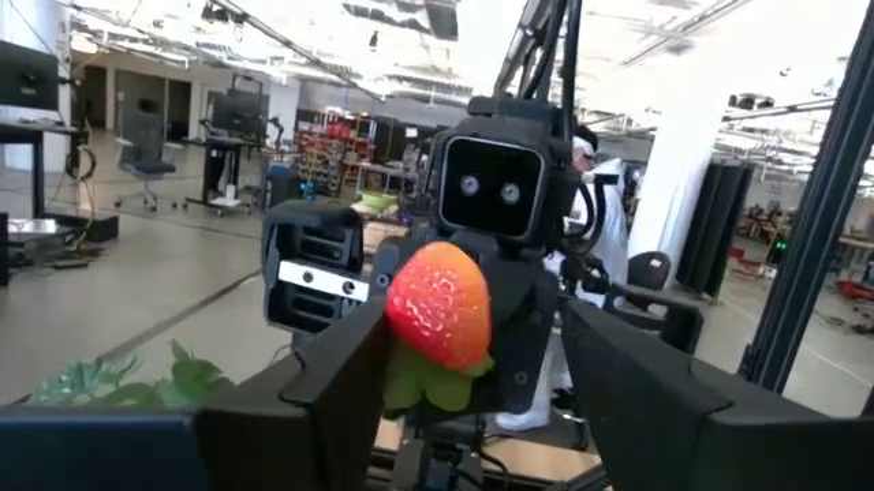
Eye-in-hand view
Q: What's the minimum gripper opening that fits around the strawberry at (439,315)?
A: Approximately 26 mm.
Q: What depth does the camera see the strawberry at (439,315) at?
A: About 99 mm.
